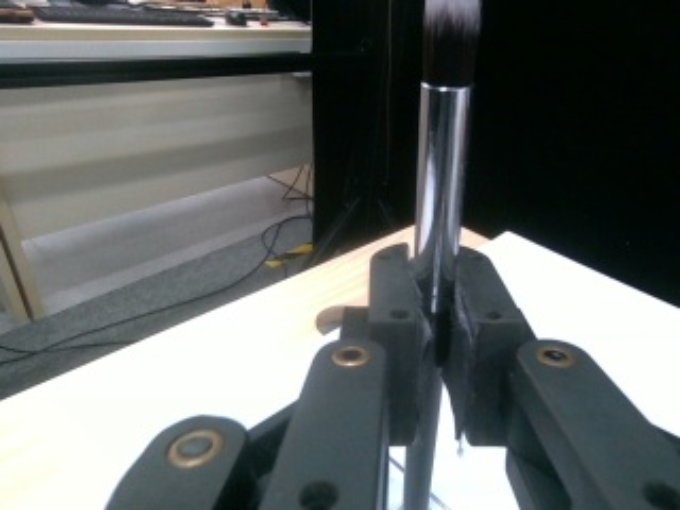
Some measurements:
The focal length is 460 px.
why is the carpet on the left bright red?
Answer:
it isn't, the carpet is grey
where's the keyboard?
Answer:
on the desk in the background
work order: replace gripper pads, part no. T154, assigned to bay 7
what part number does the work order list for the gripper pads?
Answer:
the work order lists part number T154.
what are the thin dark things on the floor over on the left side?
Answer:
cables
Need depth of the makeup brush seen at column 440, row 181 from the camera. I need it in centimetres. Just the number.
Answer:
8.0
